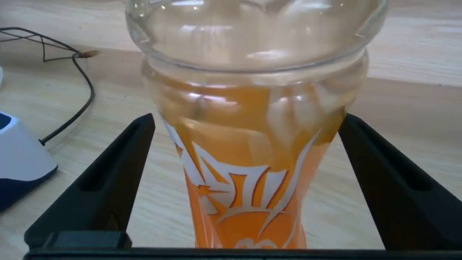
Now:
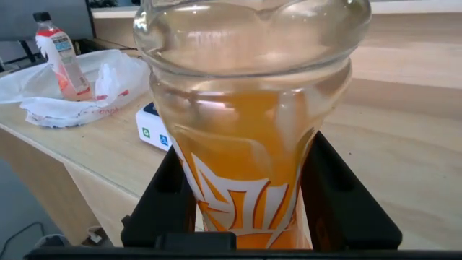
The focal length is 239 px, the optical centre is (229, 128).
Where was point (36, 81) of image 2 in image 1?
out of view
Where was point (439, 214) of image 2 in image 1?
out of view
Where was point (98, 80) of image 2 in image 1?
out of view
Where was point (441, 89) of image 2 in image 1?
[406, 85]
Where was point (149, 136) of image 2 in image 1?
out of view
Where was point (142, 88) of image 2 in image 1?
out of view
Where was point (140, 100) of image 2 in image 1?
out of view
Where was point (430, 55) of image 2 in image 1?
[393, 36]
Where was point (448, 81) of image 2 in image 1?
[416, 74]
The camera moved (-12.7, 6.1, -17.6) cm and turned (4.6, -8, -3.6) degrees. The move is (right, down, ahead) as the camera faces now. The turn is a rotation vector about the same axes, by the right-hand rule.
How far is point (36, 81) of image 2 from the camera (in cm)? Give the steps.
In image 1: out of view, so can't triangulate
Depth by eye ≈ 63.2 cm
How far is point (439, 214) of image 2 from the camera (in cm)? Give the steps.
In image 1: out of view, so can't triangulate
Depth by eye ≈ 26.2 cm
